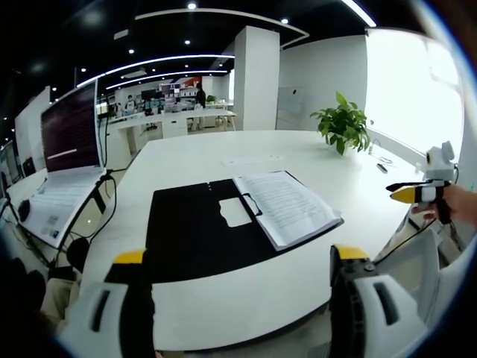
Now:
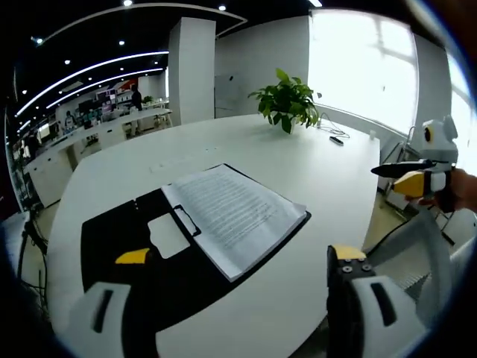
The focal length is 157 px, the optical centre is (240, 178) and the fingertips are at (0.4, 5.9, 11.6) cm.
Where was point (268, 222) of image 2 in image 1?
[312, 217]
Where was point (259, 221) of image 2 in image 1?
[305, 215]
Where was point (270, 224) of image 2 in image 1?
[313, 219]
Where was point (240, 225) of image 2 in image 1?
[291, 214]
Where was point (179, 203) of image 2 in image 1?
[247, 192]
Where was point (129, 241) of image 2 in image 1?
[201, 211]
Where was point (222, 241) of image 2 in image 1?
[277, 222]
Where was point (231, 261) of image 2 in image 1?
[280, 236]
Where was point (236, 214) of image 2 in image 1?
[290, 207]
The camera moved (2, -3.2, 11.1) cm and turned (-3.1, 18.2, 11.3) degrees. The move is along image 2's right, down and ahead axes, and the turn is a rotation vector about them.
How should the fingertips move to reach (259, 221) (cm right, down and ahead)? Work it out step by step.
Same point in image 1: (305, 215)
Lens distortion: small
With the camera's turn undone = (305, 215) rotated by (3.1, -18.2, -11.3) degrees = (256, 196)
Shift in y = 196 - 221 = -25 px
Pixels from centre = 196 - 178 = 18 px
Depth = (focal length * move down - pixels from centre * move ahead) / shift = (157 * (-3.2) - 18 * 11.1) / (-25) = (-502.4 - 199.8) / (-25) = -702.2 / (-25) = 28.1 cm
Right of the camera ≈ 3.6 cm
Down from the camera ≈ 7.8 cm
From the fingertips = (right, down, depth) - fingertips = (3.6, 7.8, 28.1) - (0.4, 5.9, 11.6) = (3.2, 1.9, 16.5) cm
Between the fingers? no
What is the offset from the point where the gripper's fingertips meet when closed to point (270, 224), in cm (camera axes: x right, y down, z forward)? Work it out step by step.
Same point in image 1: (313, 219)
Lens distortion: small
With the camera's turn undone = (313, 219) rotated by (3.1, -18.2, -11.3) degrees = (263, 198)
Shift in y = 198 - 224 = -26 px
Pixels from centre = 198 - 178 = 20 px
Depth = (focal length * move down - pixels from centre * move ahead) / shift = (157 * (-3.2) - 20 * 11.1) / (-26) = (-502.4 - 222) / (-26) = -724.4 / (-26) = 27.9 cm
Right of the camera ≈ 5.7 cm
Down from the camera ≈ 8.5 cm
From the fingertips = (right, down, depth) - fingertips = (5.7, 8.5, 27.9) - (0.4, 5.9, 11.6) = (5.3, 2.6, 16.3) cm
Between the fingers? no
